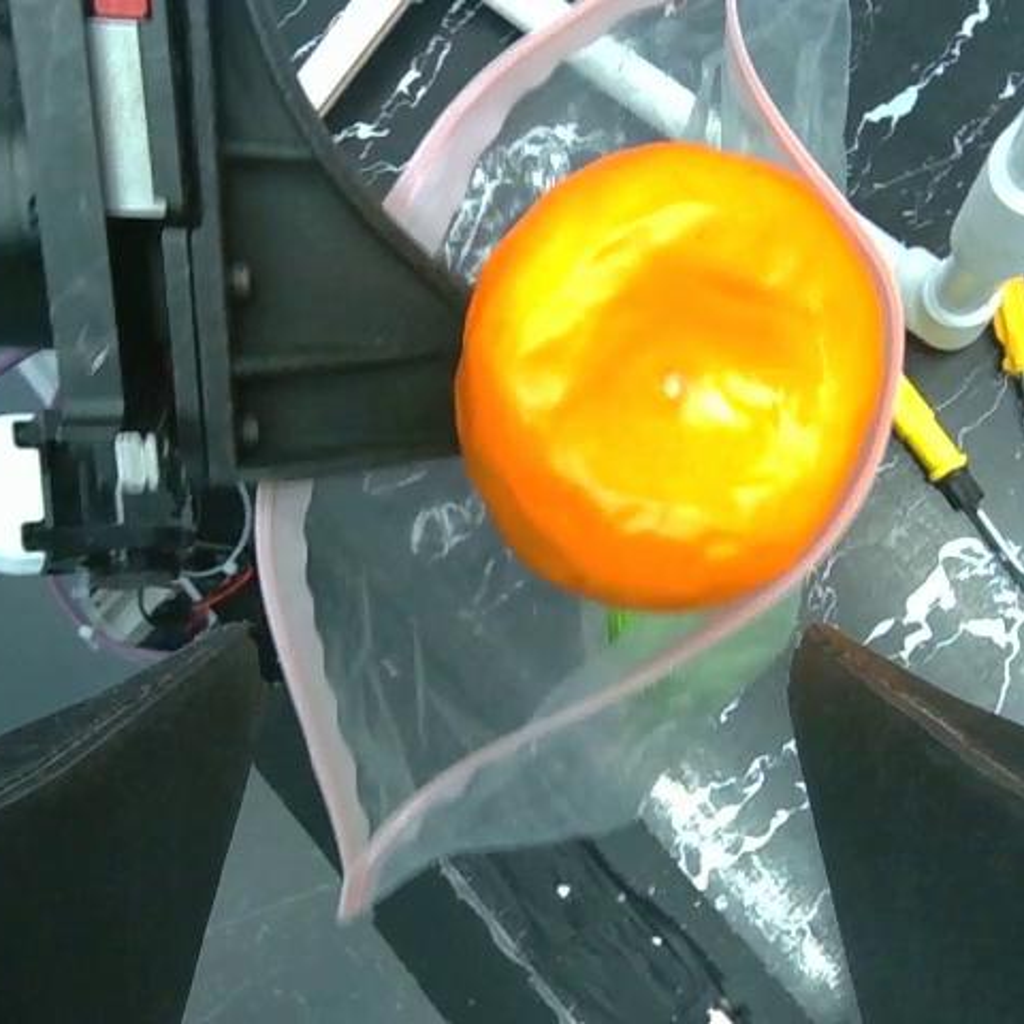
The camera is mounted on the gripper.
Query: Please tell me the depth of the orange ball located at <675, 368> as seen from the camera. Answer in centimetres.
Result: Approximately 15.0 cm
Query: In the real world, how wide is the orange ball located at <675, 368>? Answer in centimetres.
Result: Approximately 7.0 cm
